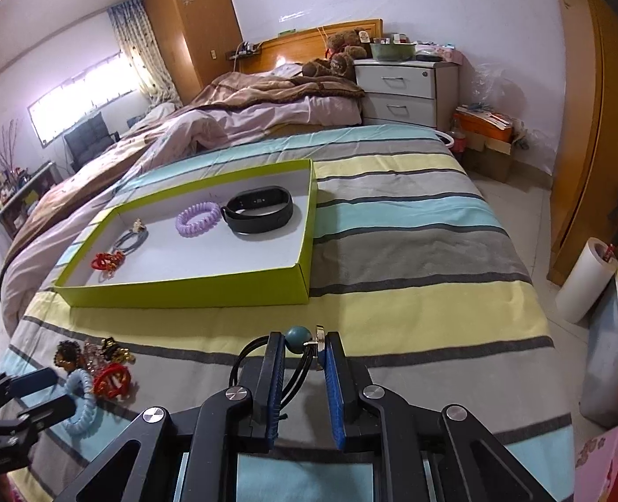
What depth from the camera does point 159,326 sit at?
0.176 metres

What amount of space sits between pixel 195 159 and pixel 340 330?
16.18 inches

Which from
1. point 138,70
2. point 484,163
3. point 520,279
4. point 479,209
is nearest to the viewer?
point 520,279

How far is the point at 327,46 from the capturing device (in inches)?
48.41

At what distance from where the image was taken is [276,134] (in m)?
0.980

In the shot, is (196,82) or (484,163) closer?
(484,163)

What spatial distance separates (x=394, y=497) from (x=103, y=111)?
324.3 cm

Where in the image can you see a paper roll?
(584,281)

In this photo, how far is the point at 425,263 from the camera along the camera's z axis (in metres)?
0.174

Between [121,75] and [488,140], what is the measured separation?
10.648ft

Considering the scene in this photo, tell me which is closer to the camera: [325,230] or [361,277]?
[361,277]

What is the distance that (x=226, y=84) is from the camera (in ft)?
5.747

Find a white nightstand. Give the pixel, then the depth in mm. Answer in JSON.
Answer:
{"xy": [405, 87], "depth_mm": 976}

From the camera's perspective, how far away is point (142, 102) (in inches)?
86.17

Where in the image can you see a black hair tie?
(245, 355)

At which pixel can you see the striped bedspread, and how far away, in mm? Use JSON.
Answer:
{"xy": [414, 259], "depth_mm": 178}

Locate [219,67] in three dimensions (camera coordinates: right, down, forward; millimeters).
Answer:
(-786, -1689, 1955)

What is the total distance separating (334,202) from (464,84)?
1413 millimetres

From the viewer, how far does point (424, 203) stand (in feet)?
0.739

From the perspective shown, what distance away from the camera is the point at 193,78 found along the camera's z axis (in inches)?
76.12

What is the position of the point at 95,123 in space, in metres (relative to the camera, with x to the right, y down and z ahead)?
(-2.046, -1.303, 1.807)
